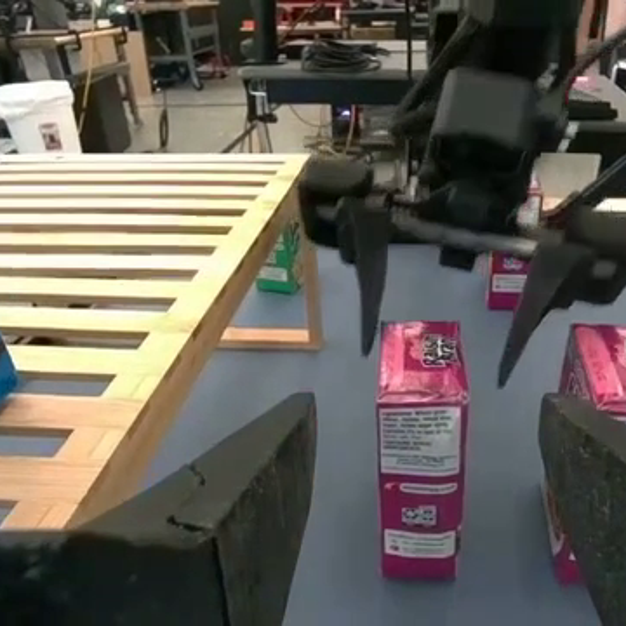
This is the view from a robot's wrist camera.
Query: length the pink Raisin Bran box located at [421, 371] please
Answer in a sentence.
Result: A ruler laid along the pink Raisin Bran box located at [421, 371] would read about 137 mm.
Query: Set the gripper width for the pink Raisin Bran box located at [421, 371]: how wide is it? Answer in a sentence.
Result: For the pink Raisin Bran box located at [421, 371], the width is 38 mm.
Query: What depth does the camera see the pink Raisin Bran box located at [421, 371] at? Answer in a sentence.
Result: The distance from the camera to the pink Raisin Bran box located at [421, 371] is 263 mm.
